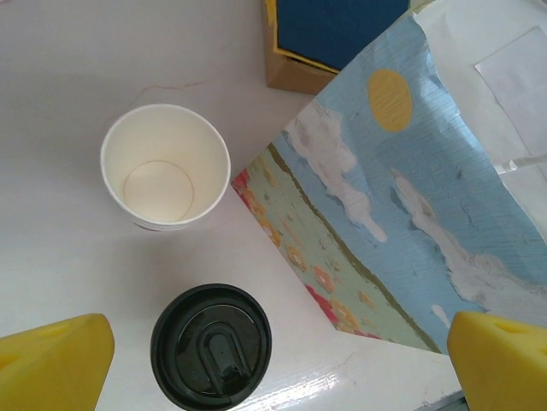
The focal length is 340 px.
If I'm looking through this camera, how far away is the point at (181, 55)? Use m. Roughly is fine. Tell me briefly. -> Close to 0.39 m.
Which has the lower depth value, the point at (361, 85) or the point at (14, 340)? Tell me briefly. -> Should be the point at (14, 340).
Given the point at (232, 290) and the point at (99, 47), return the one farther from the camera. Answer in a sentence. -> The point at (99, 47) sits farther back.
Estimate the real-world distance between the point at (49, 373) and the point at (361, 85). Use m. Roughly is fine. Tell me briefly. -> Straight line: 0.17 m.
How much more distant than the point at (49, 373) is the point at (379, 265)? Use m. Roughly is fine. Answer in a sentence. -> My estimate is 0.17 m.
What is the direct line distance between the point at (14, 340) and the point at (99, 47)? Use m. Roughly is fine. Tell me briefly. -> Somewhere around 0.36 m.
